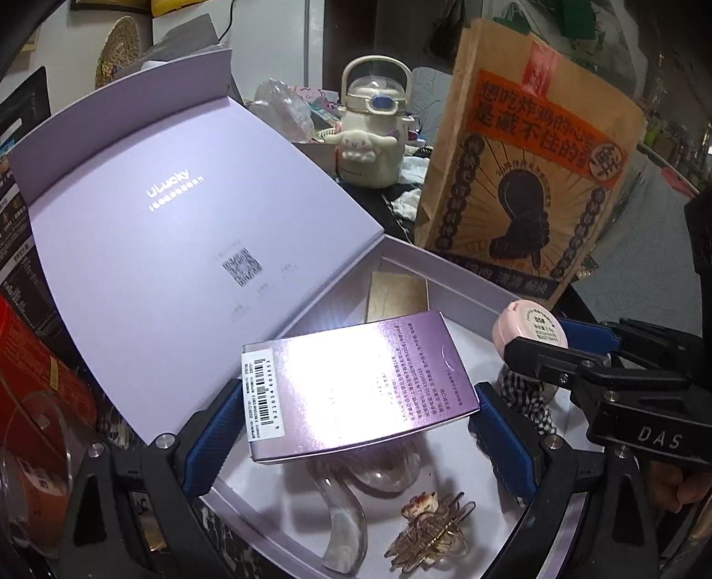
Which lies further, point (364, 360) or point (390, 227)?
point (390, 227)

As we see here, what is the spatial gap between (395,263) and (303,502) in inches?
7.60

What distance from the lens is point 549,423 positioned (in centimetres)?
13.5

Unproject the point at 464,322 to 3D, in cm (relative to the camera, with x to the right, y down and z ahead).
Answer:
(9.3, 2.7, 22.6)

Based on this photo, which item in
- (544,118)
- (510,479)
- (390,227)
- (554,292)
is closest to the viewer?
(510,479)

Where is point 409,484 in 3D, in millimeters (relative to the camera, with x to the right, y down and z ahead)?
(27, 96, 113)

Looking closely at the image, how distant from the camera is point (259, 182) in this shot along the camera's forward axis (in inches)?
7.34

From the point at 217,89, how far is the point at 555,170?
302mm

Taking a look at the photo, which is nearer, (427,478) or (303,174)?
(427,478)

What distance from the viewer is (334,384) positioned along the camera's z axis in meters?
0.10

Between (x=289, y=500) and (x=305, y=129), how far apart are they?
0.36 meters

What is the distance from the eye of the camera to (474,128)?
148mm

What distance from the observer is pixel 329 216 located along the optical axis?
0.20 m

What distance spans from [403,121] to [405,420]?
0.35m

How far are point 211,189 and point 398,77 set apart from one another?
11.85 inches

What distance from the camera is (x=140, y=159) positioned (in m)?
0.15

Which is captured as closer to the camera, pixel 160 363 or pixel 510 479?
pixel 510 479

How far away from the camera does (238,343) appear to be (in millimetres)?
141

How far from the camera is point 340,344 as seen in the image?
0.11m

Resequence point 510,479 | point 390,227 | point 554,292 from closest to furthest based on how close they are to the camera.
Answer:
point 510,479 < point 554,292 < point 390,227

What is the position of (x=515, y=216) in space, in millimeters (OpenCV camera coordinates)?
(121, -57, 184)

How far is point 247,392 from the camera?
0.10 metres

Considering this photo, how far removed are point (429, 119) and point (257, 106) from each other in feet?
1.70
